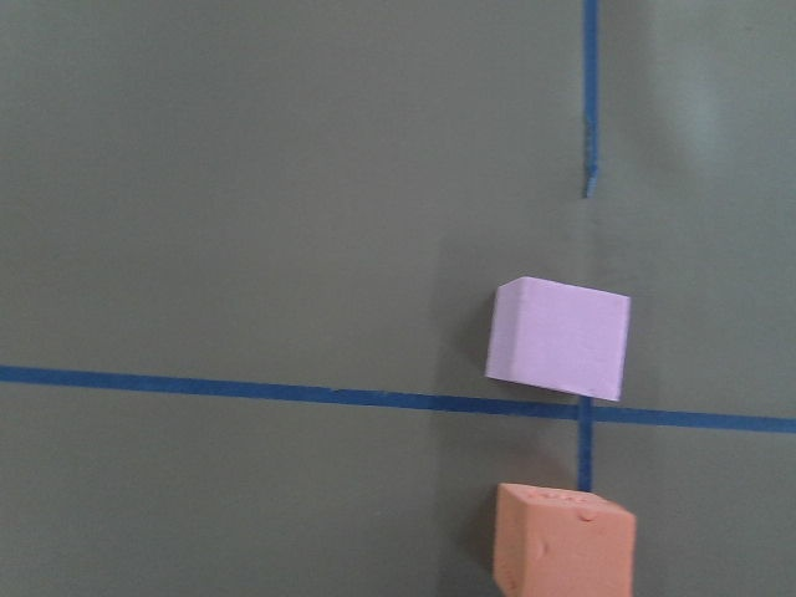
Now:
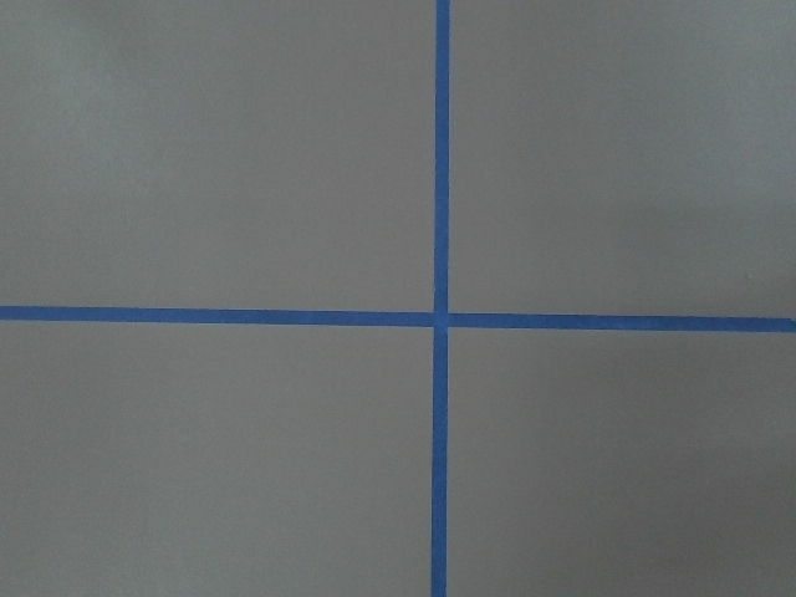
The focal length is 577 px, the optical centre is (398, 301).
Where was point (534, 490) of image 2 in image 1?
[26, 562]
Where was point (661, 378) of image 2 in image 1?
[181, 445]
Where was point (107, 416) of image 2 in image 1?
out of view
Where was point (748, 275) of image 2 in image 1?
[289, 340]
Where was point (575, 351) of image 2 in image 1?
[91, 411]
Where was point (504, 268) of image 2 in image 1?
[24, 315]
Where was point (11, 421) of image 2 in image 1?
out of view
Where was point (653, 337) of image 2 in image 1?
[179, 401]
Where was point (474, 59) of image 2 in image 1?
[20, 78]
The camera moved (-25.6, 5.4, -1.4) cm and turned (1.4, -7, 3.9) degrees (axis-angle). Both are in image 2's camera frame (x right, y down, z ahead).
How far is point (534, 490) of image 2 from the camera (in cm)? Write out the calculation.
Match in image 1: (26, 562)
Lens distortion: small
Corrected for the turn = (26, 562) rotated by (-1.4, 7, -3.9) degrees = (133, 583)
Disparity in x = 133 − 534 = -401 px
Pixels from centre = 133 − 398 = -265 px
Depth = (focal length × move right − pixels from centre × move ahead) / disparity = (577 × (-25.6) − (-265) × (-1.4)) / (-401) = (-14771.2 − 371) / (-401) = -15142.2 / (-401) = 37.8 cm
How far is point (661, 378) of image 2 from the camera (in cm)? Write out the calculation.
Match in image 1: (181, 445)
Lens distortion: small
Corrected for the turn = (181, 445) rotated by (-1.4, 7, -3.9) degrees = (267, 466)
Disparity in x = 267 − 661 = -394 px
Pixels from centre = 267 − 398 = -131 px
Depth = (focal length × move right − pixels from centre × move ahead) / disparity = (577 × (-25.6) − (-131) × (-1.4)) / (-394) = (-14771.2 − 183.4) / (-394) = -14954.6 / (-394) = 38.0 cm
